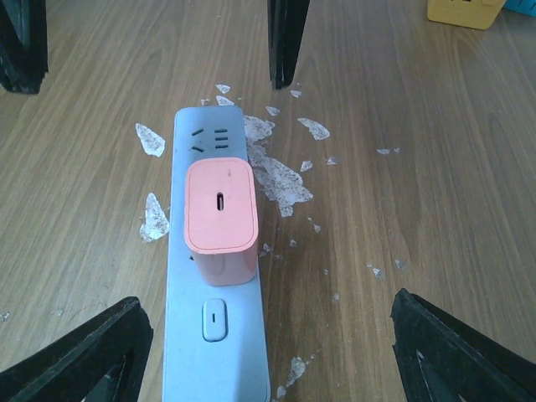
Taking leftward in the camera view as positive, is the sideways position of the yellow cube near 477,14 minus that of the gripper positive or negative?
negative

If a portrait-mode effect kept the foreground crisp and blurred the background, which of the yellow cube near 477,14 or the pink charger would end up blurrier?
the yellow cube

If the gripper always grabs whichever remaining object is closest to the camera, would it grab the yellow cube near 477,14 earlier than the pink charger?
no

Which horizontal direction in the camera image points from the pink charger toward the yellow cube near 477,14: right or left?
right

